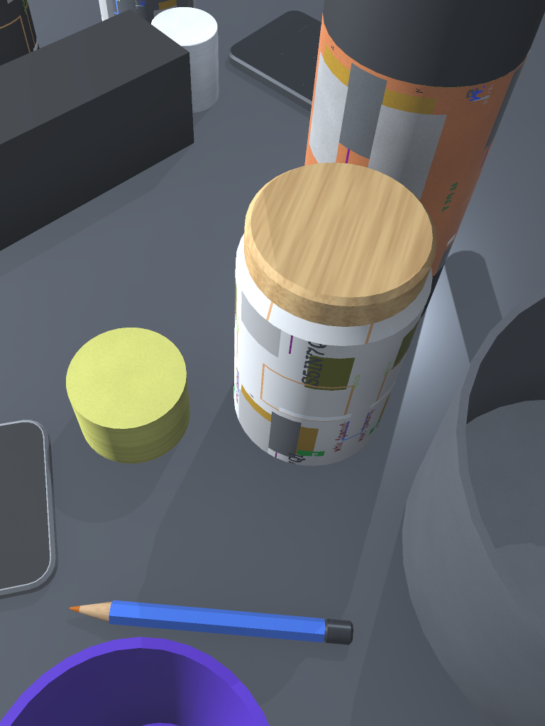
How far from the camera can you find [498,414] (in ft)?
1.095

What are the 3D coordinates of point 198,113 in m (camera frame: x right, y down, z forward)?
(-0.048, -0.162, 0.448)

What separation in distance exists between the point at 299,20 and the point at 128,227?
22.2cm

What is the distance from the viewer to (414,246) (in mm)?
229

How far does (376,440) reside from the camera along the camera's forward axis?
1.073 ft

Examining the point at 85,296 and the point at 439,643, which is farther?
the point at 85,296

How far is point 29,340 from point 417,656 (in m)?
0.232

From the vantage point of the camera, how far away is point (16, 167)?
1.144ft

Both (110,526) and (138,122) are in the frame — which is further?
(138,122)

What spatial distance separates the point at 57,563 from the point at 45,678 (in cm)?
9.7

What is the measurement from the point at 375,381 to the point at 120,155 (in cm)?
22.3

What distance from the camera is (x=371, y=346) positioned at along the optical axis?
0.234 meters

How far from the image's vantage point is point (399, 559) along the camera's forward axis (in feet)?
0.974

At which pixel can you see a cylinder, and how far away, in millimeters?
(130, 394), 294 millimeters

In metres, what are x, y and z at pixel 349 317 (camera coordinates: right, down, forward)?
(0.025, -0.015, 0.222)

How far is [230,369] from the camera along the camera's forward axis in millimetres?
344

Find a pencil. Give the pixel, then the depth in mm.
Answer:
[221, 621], 271 mm

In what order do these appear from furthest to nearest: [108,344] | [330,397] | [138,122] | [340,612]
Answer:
[138,122] → [108,344] → [340,612] → [330,397]

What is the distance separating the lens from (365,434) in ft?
0.995
